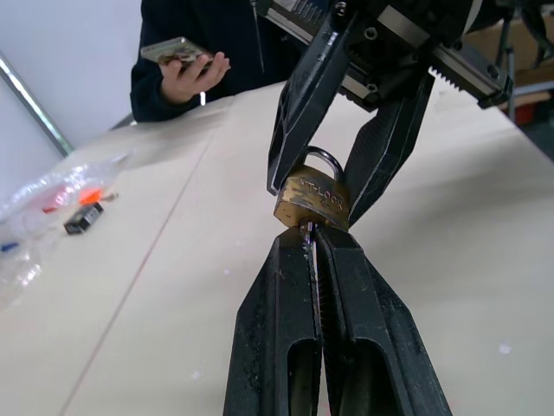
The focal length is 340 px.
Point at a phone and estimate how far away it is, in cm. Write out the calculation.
Position in the image: (177, 48)
Endpoints: (140, 53), (203, 48)
Size in pixels = sqrt((203 - 140)**2 + (53 - 48)**2) = 63 px
Actual size ~ 9.3 cm
Depth = focal length * actual size / size in pixels = 340 * 9.3 / 63 = 50.2 cm
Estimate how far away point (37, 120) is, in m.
0.884
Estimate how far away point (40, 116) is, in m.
0.897
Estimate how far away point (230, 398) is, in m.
0.054
